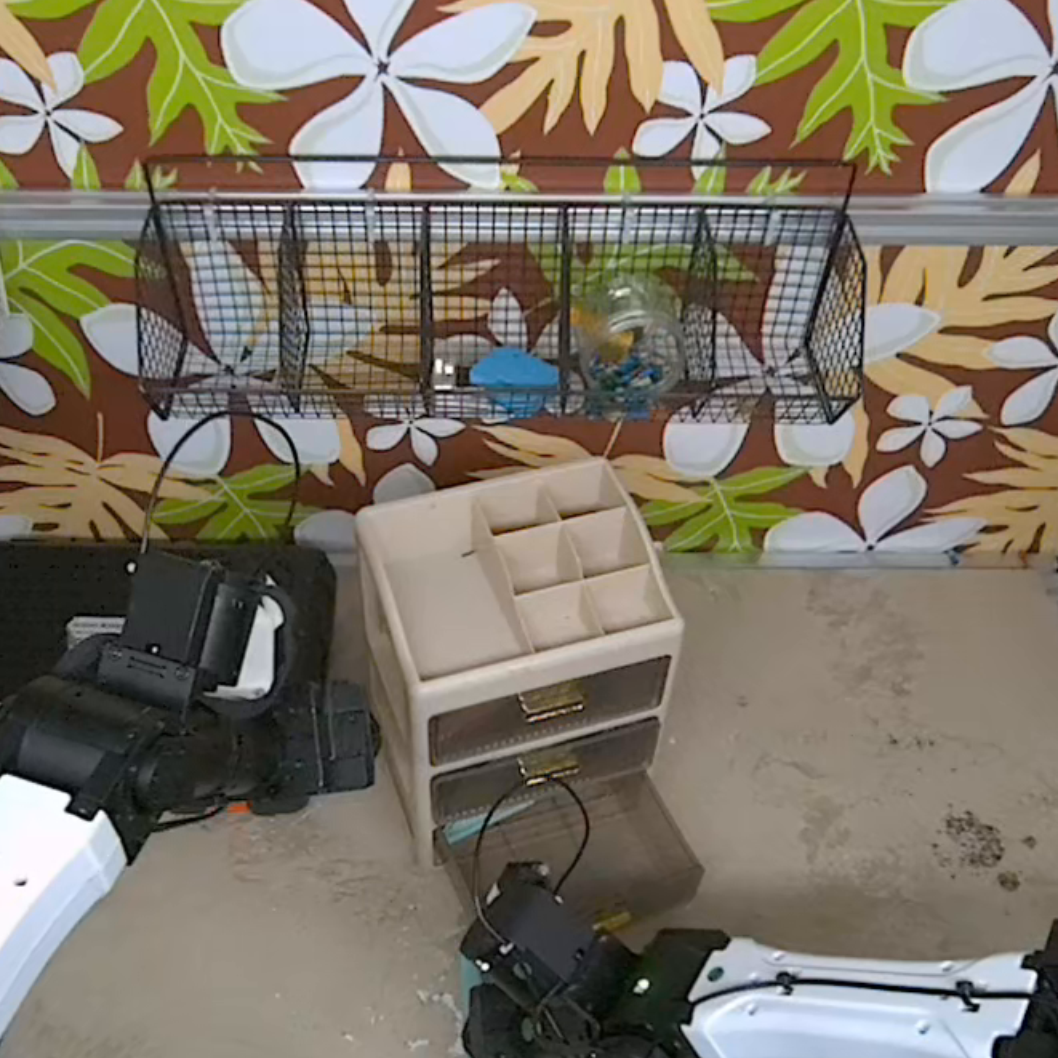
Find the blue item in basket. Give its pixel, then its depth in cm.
(514, 376), 96.9 cm
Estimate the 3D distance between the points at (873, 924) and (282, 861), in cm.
50.3
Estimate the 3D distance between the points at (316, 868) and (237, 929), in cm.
8.4
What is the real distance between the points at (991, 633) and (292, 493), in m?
0.73
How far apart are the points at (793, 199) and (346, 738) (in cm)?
60.0
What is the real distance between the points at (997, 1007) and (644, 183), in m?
0.71
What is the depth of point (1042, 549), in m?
1.28
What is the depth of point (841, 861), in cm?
101.4
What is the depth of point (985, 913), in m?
0.99
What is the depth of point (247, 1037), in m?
0.92
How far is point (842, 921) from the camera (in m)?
0.99
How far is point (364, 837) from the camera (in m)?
1.03
